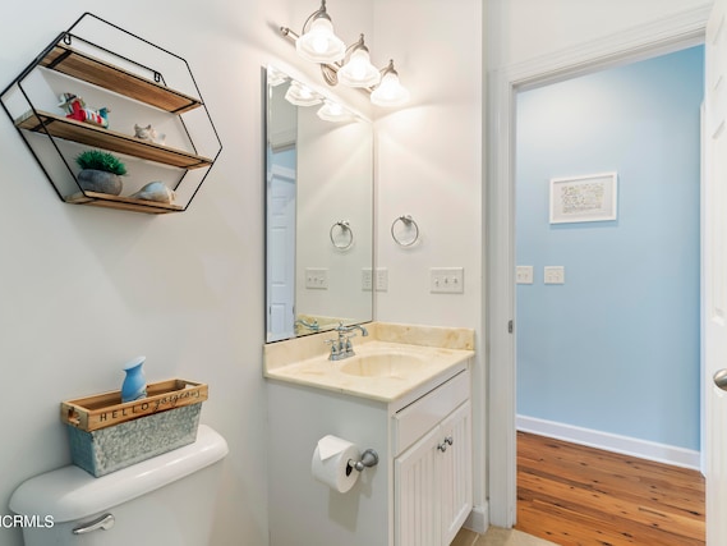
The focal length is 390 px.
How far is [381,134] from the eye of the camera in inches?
80.9

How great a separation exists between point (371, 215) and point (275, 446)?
118 centimetres

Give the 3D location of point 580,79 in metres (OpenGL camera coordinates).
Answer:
(1.45, 1.29, -2.68)

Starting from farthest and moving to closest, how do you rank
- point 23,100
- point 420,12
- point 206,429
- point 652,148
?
point 652,148 → point 420,12 → point 206,429 → point 23,100

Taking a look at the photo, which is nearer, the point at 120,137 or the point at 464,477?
the point at 120,137

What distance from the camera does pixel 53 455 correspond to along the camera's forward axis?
0.89 meters

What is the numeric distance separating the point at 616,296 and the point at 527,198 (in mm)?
864

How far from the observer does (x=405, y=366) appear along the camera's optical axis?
1736 millimetres

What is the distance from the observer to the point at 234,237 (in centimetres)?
132

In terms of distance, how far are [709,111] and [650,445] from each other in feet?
6.69

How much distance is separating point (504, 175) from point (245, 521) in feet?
5.65

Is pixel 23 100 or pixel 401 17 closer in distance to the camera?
pixel 23 100

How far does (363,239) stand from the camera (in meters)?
2.00

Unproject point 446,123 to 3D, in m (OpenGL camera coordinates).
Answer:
(0.39, 0.70, -1.87)

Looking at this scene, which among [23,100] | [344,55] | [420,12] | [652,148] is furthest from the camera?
[652,148]

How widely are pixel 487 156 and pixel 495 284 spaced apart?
0.59m

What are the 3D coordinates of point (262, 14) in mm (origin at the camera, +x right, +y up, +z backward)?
(-372, 948, -1434)

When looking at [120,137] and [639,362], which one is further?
[639,362]

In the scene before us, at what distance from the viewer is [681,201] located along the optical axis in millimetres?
2363

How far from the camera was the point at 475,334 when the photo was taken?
1796 millimetres

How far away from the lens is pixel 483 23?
182cm

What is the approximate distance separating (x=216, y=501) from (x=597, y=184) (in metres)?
2.74

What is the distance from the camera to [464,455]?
1696 millimetres
